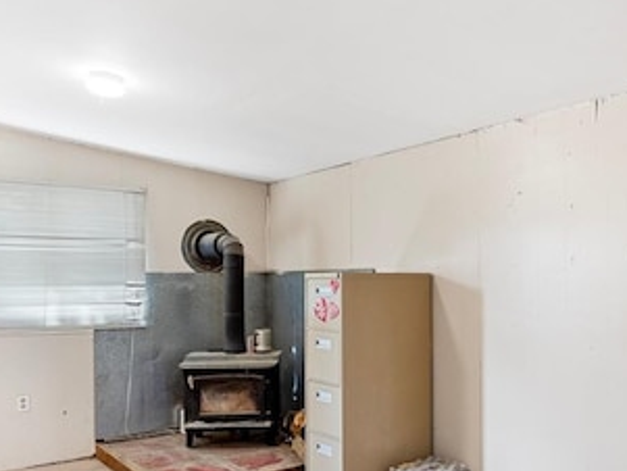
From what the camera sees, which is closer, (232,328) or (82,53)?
(82,53)

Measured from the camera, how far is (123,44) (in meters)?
2.97

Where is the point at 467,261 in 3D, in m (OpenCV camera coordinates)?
(0.95, 0.16, 3.71)

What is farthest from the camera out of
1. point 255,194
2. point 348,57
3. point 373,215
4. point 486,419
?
point 255,194

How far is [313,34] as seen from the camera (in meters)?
2.67

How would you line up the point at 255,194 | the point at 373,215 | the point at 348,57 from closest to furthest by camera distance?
the point at 348,57, the point at 373,215, the point at 255,194

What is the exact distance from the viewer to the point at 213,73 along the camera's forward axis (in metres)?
3.23

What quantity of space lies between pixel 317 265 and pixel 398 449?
1802mm

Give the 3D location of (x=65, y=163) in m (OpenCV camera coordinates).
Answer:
(-1.84, -0.52, 4.96)

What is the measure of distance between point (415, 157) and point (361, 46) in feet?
4.92

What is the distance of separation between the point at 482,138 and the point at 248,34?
158 cm

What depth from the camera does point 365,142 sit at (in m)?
4.17

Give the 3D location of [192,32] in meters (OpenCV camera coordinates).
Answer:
(-0.49, -0.85, 2.77)

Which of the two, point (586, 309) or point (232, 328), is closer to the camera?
point (586, 309)

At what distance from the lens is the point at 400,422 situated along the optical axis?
148 inches

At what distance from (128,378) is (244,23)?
11.0ft

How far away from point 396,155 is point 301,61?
150cm

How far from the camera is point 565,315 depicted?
3.09m

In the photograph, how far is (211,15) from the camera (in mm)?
2597

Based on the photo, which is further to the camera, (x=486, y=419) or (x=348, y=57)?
(x=486, y=419)

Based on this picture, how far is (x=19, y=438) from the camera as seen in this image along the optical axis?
4.62 m

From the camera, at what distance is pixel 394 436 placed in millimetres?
3736

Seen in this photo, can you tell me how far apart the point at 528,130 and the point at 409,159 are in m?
0.98
